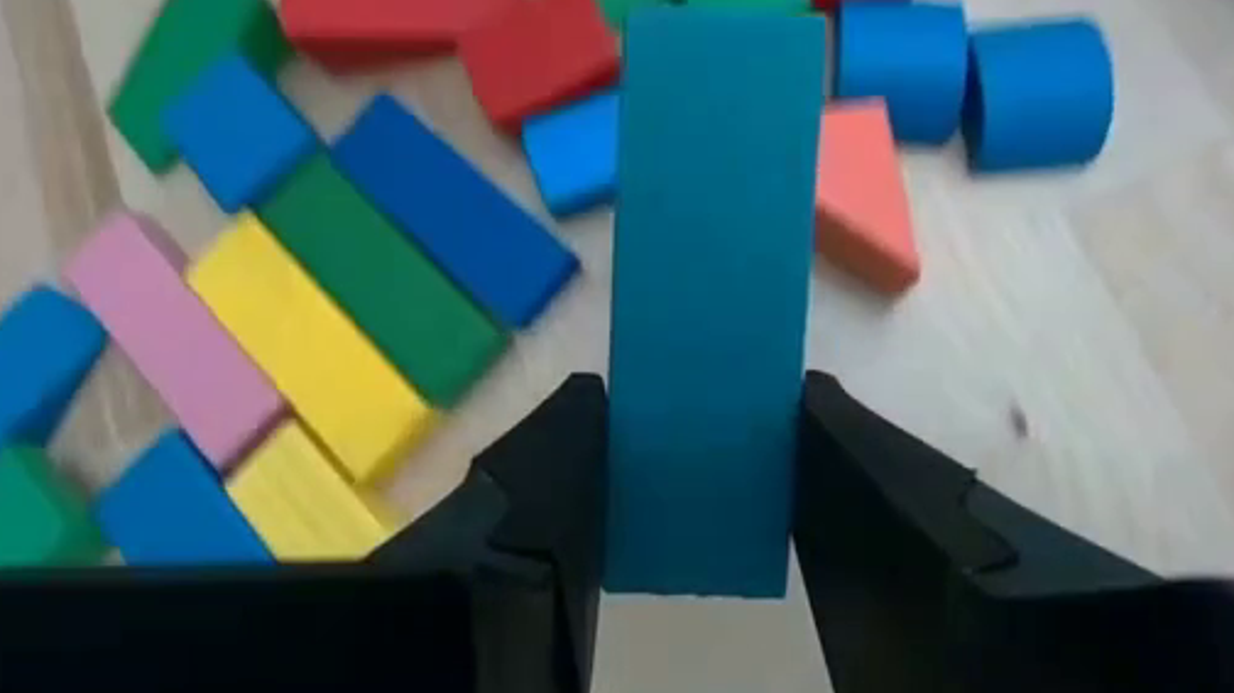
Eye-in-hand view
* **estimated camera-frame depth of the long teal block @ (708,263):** 9.6 centimeters
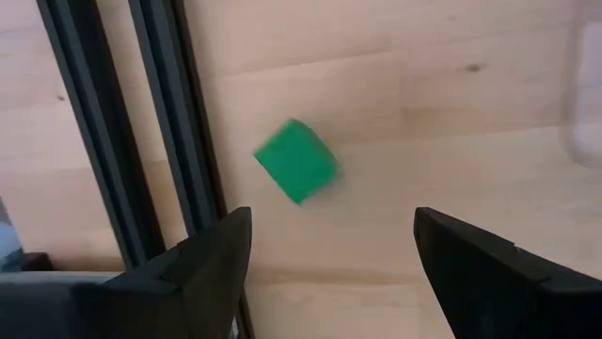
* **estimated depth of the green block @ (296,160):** 16.5 centimeters
